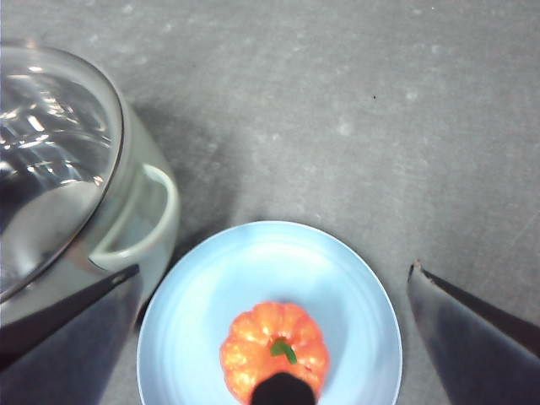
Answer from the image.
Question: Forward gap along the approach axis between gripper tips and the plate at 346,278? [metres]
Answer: 0.168 m

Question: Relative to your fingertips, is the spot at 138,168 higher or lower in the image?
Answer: higher

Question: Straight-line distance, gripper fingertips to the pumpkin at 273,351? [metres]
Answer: 0.143 m

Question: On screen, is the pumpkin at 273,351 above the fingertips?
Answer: no

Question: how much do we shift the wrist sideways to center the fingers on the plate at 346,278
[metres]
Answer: right by 0.061 m

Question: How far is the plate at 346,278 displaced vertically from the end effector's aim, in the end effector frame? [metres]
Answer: down by 0.109 m

